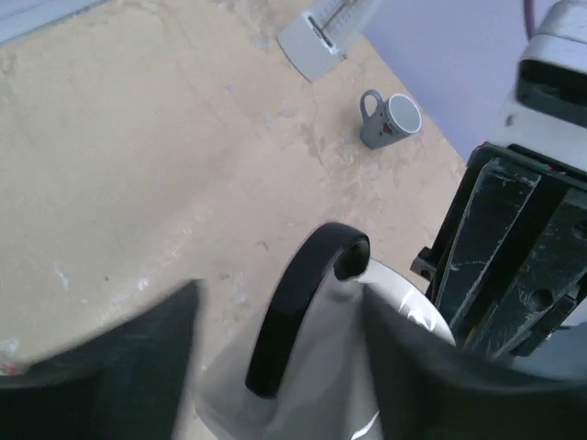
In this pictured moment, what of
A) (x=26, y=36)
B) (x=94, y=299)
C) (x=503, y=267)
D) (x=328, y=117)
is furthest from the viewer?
(x=328, y=117)

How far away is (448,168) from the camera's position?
78.4 centimetres

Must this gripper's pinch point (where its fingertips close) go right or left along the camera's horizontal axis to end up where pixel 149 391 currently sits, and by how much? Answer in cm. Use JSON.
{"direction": "left", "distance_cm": 2.7}

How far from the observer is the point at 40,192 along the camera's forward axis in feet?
1.358

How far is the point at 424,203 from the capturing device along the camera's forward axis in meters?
0.718

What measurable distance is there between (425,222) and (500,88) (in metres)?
0.278

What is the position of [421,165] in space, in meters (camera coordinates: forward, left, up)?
(0.743, -0.243, 0.103)

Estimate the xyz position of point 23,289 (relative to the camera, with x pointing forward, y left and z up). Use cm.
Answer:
(38.4, 26.3, -6.7)

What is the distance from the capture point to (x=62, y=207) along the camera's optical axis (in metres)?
0.421

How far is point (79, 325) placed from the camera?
39.9cm

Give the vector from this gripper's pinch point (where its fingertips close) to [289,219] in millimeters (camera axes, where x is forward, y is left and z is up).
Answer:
(413, 0, 26)

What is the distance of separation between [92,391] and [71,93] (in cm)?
48.5

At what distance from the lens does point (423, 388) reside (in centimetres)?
6.5

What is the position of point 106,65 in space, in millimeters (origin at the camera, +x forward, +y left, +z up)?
(488, 230, 190)

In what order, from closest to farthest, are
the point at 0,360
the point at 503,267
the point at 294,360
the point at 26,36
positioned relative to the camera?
the point at 294,360 < the point at 503,267 < the point at 0,360 < the point at 26,36

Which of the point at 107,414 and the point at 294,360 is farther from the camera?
the point at 294,360

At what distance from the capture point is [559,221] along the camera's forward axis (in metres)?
0.150

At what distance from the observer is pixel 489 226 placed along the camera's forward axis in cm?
16.4

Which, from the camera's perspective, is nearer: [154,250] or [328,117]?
[154,250]

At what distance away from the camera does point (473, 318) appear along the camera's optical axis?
0.566 feet

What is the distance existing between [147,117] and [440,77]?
1.814ft

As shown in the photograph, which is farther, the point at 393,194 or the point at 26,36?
the point at 393,194

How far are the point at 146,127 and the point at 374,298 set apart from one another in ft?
1.470

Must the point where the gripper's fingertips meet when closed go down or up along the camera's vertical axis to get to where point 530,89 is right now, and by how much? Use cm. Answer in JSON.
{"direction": "up", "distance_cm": 7.7}

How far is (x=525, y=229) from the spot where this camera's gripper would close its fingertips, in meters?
0.104

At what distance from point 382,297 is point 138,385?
0.072m

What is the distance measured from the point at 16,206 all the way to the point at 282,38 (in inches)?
17.80
